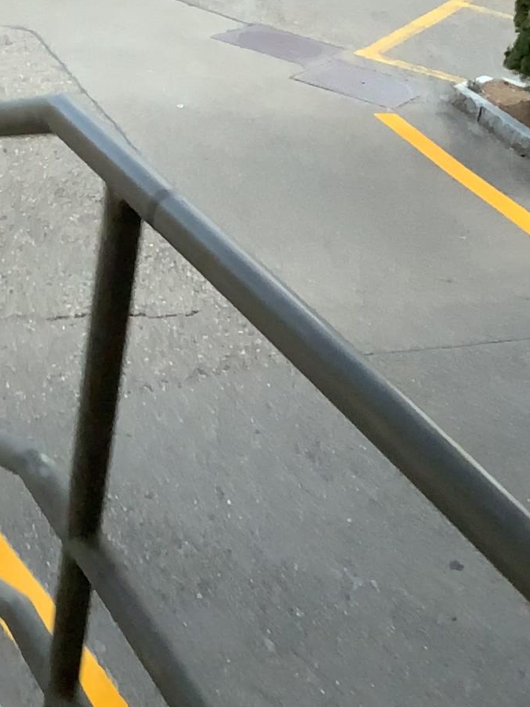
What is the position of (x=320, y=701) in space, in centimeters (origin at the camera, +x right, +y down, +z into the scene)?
(13, 85, 313)

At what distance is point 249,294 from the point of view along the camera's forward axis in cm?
96

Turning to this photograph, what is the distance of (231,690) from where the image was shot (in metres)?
3.08

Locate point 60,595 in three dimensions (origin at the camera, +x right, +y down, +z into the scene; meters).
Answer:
(-0.23, 0.28, 1.45)

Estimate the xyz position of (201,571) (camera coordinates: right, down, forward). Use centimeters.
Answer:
(-17, 60, 346)

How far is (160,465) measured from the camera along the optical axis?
3.86m

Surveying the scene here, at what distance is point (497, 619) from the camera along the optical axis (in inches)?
137

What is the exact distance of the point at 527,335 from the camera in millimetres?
4863

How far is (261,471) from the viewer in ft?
12.7

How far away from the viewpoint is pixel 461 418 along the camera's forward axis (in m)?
4.31

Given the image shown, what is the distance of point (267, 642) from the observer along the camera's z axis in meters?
3.28

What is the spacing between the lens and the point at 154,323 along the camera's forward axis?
455 cm
